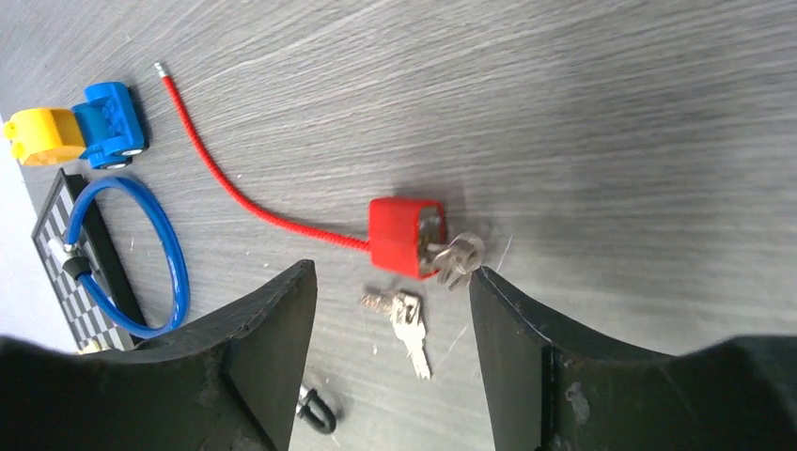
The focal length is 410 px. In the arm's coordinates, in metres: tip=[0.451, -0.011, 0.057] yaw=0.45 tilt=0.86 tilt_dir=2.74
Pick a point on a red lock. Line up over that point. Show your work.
Red lock: pixel (405, 220)
Where the gripper would land: (439, 250)
Gap right in the picture ≈ -0.014 m
Gap up in the picture ≈ 0.012 m
Picture right, in the arm's axes = (cos(yaw), sin(yaw)) = (cos(0.45), sin(0.45)) = (0.900, 0.435)
Picture up, in the arm's axes = (-sin(yaw), cos(yaw)) = (-0.435, 0.900)
Move = gap right × picture right + gap up × picture up = -0.014 × (0.900, 0.435) + 0.012 × (-0.435, 0.900) = (-0.018, 0.005) m
Goal = tip + move = (0.451, -0.011) + (-0.018, 0.005) = (0.433, -0.006) m
Distance to move = √((-0.018)² + 0.005²) = 0.019 m
Lined up before moving (within 0.02 m)? 0.019 < 0.02, so yes
